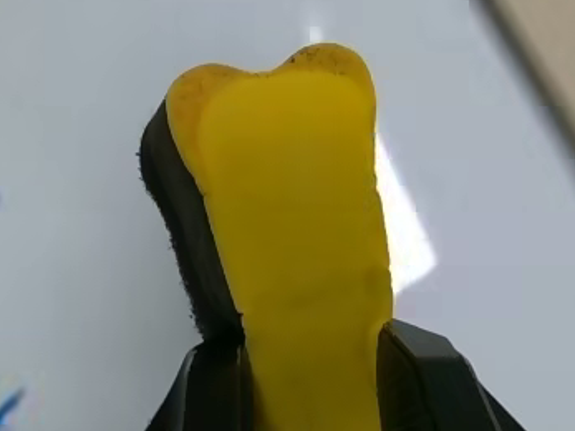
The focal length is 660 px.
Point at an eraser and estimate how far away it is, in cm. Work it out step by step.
Position in the image: (282, 310)
Opposite edges: (189, 293), (390, 276)
Size in the image = √((390 - 189)² + (293 - 276)²) = 202 px
Physical size ≈ 3.1 cm
Distance from the camera = focal length × physical size / size in the image = 660 × 3.1 / 202 = 10.1 cm
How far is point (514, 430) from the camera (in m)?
0.072
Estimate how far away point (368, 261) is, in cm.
10.0
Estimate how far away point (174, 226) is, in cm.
10.3
